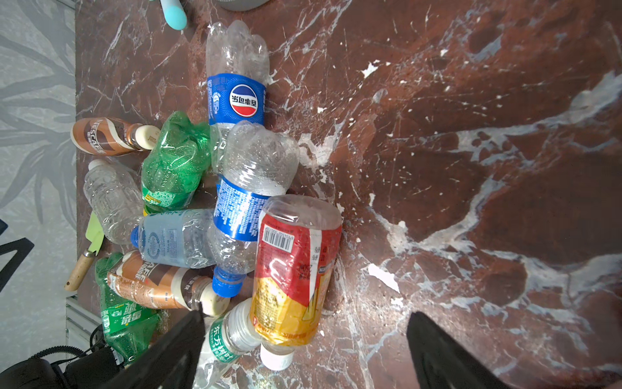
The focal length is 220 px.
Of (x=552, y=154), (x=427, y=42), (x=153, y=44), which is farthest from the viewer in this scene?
(x=153, y=44)

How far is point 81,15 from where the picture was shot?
51.4cm

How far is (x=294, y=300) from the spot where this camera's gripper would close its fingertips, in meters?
0.064

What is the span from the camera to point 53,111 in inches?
21.81

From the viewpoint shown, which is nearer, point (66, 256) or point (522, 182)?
point (522, 182)

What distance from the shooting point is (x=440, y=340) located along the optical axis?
0.239 ft

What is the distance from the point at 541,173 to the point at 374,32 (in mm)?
149

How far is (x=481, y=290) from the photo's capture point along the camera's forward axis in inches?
5.67

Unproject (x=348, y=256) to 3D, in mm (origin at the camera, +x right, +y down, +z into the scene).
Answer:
(39, 49, 190)

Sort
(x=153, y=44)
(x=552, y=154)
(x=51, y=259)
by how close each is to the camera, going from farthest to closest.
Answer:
1. (x=51, y=259)
2. (x=153, y=44)
3. (x=552, y=154)

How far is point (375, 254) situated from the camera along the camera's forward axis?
0.178 m

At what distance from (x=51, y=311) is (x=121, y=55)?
1.973 ft

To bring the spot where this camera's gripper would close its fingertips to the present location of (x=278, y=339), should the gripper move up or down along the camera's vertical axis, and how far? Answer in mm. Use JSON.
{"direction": "down", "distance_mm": 49}

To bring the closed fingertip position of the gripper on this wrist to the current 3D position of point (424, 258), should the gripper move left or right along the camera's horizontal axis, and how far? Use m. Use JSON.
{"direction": "right", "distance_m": 0.090}

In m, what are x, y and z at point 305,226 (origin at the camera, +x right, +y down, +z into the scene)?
(0.001, 0.019, 0.147)

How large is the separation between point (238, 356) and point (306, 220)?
15.9cm

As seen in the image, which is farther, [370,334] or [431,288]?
[370,334]

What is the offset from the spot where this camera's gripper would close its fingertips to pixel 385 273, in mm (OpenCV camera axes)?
(66, 7, 80)

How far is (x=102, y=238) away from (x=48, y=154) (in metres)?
0.317

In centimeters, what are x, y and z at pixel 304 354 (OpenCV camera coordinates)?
(0.1, 14.2, 21.1)

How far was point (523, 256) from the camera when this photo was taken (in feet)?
0.440

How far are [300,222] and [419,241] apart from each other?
0.091 metres

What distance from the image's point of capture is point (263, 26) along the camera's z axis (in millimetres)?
238

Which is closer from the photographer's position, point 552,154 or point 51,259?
point 552,154

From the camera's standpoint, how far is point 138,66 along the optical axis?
377 millimetres

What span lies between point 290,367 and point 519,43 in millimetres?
301

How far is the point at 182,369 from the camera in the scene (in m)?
0.081
